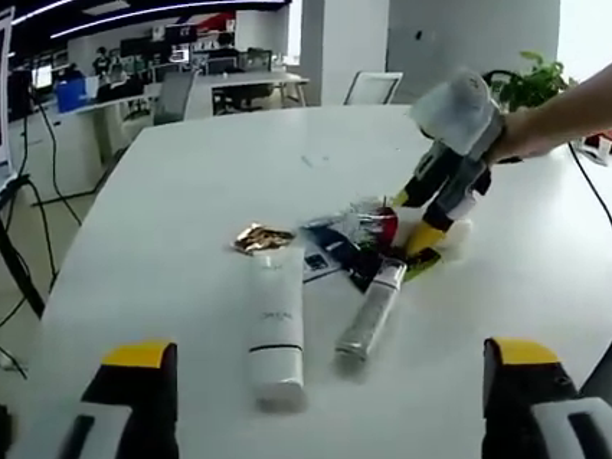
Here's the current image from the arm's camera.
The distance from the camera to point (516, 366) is 0.075m.
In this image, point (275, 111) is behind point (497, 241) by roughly 0.727m.
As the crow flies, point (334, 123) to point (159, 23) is 5.980m.
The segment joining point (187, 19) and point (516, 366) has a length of 6.716m.
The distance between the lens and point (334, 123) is 0.929m.
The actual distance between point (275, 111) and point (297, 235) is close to 0.842m.
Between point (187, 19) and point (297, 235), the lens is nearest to point (297, 235).
